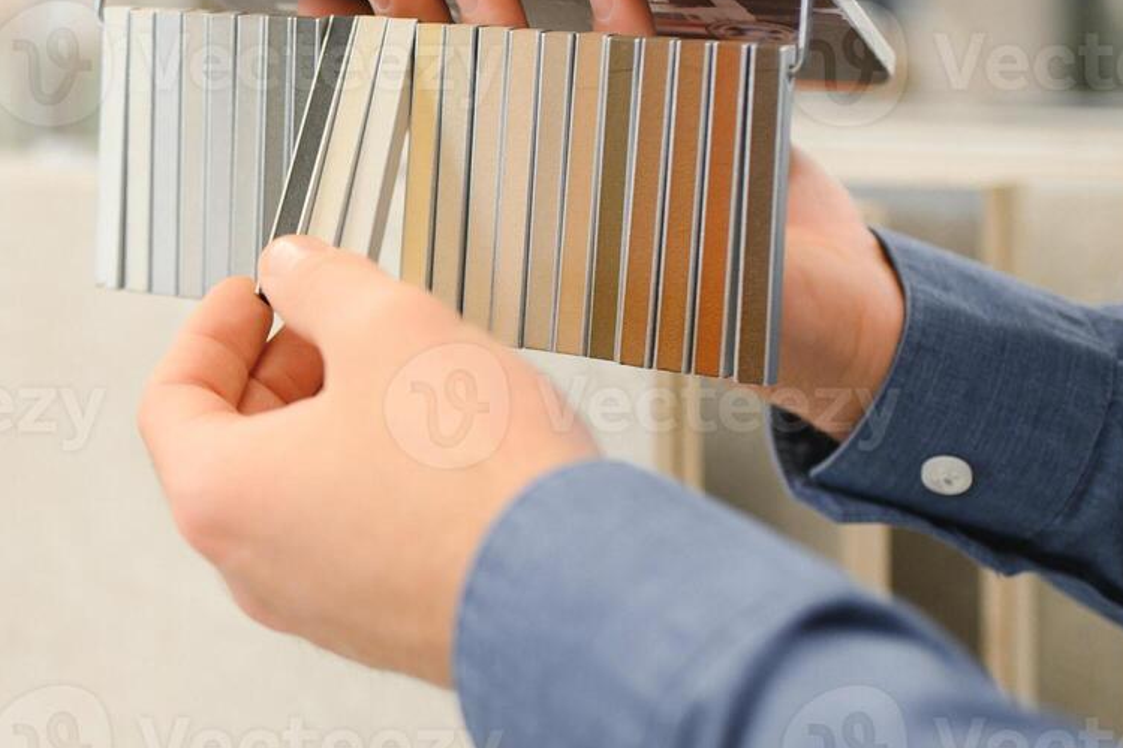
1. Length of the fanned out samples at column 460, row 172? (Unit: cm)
approximately 21.5cm
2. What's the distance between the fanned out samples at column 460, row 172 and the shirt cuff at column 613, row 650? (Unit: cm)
approximately 25.5cm
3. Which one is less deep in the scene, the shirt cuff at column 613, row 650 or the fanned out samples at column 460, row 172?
the shirt cuff
